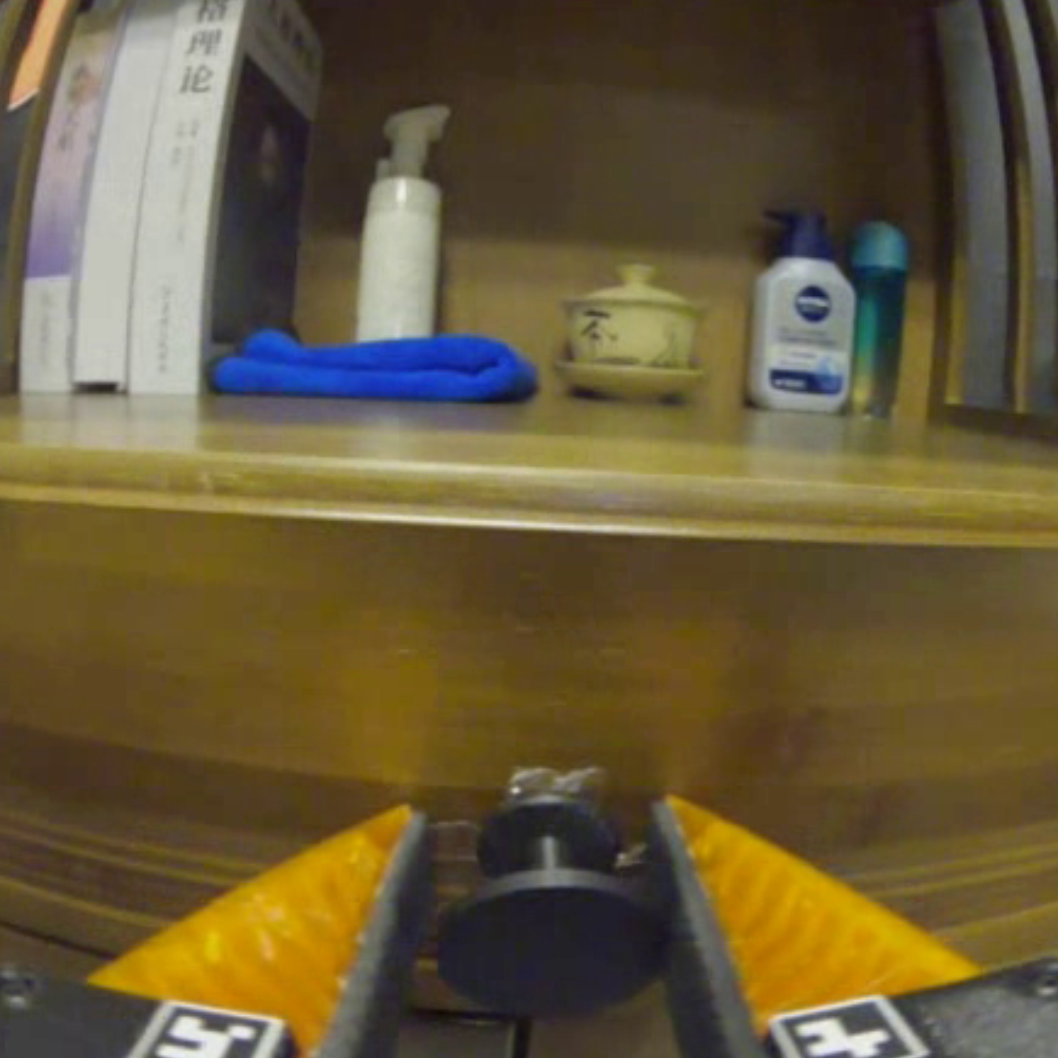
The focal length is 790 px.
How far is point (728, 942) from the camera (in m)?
0.087
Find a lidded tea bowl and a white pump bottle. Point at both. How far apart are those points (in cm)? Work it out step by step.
Lidded tea bowl: pixel (631, 331), depth ≈ 39.0 cm
White pump bottle: pixel (400, 239), depth ≈ 41.0 cm
Offset in the image plane ≈ 14.2 cm
Depth offset = 41.0 − 39.0 = 2.0 cm
Total distance = √(offset in the image plane² + depth offset²) = √(14.2² + 2.0²) = 14.3 cm
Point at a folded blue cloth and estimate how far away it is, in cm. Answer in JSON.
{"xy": [375, 366], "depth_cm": 33.2}
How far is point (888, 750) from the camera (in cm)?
13.5
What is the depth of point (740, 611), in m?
0.128
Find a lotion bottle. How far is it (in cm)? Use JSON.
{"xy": [801, 319], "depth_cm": 42.5}
